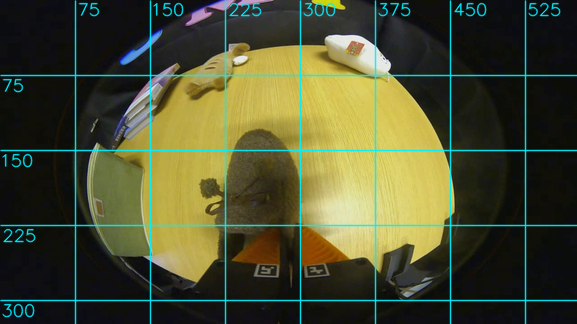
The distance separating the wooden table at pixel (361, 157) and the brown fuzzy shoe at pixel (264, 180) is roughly 0.156 m.
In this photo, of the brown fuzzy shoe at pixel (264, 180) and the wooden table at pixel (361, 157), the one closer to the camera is the brown fuzzy shoe.
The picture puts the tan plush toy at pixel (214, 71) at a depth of 0.250 m.
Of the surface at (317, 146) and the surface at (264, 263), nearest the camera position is the surface at (264, 263).
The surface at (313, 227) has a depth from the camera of 0.190 m.
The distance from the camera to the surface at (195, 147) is 0.243 m.
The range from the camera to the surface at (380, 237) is 0.175 m.
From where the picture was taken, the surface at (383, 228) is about 0.178 m away.
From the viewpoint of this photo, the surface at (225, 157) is 0.230 m away.
